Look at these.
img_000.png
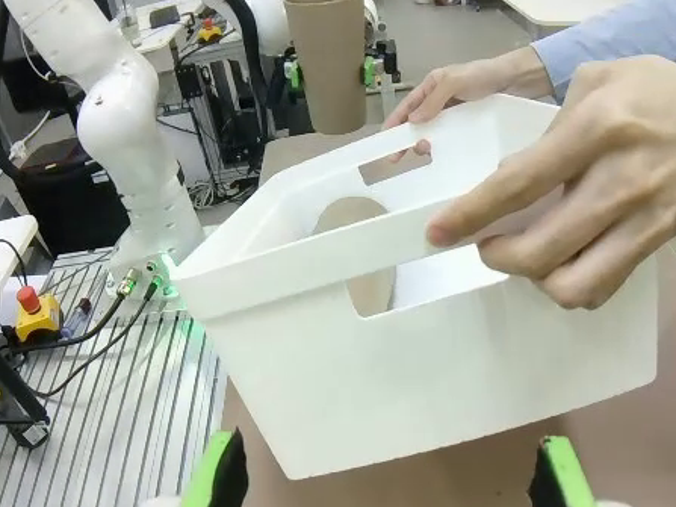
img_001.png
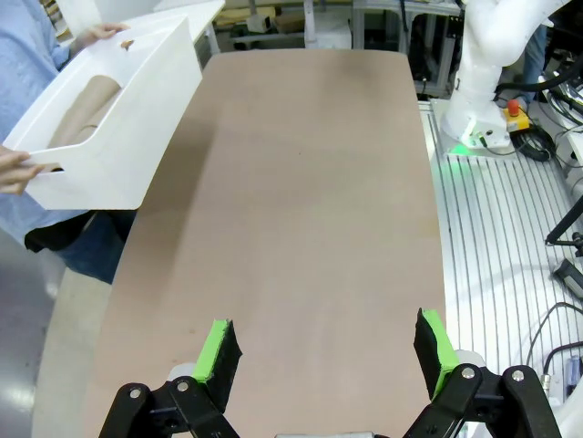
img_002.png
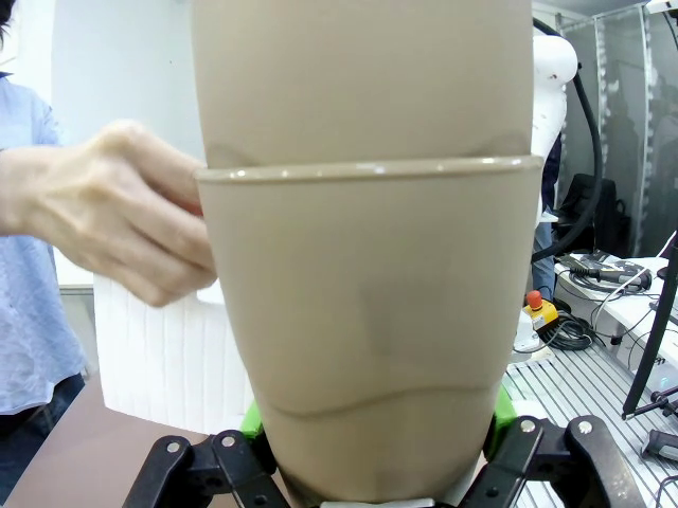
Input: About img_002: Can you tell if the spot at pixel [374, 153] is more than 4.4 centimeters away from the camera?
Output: Yes.
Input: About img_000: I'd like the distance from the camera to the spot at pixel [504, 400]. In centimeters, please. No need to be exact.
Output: The depth is 30 centimeters.
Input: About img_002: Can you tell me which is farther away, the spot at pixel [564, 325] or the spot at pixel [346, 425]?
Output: The spot at pixel [564, 325], by depth.
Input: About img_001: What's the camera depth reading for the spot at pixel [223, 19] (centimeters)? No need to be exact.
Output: Roughly 263 centimeters.
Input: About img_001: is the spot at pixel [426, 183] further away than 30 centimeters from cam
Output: Yes.
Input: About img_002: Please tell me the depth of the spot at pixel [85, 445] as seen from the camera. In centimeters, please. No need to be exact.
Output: Maybe 39 centimeters.
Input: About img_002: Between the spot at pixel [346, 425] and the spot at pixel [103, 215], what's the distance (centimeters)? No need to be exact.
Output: Around 15 centimeters, point to point.
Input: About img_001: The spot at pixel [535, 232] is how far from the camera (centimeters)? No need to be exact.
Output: Roughly 67 centimeters.
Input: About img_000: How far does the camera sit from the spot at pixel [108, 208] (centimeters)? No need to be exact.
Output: Looks like 217 centimeters.
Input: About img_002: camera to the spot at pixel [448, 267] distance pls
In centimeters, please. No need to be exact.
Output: About 7 centimeters.
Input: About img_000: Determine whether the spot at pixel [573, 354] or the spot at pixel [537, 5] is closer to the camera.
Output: That would be the spot at pixel [573, 354].
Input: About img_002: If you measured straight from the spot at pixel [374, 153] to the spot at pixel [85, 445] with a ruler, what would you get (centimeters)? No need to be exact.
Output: The distance is about 55 centimeters.
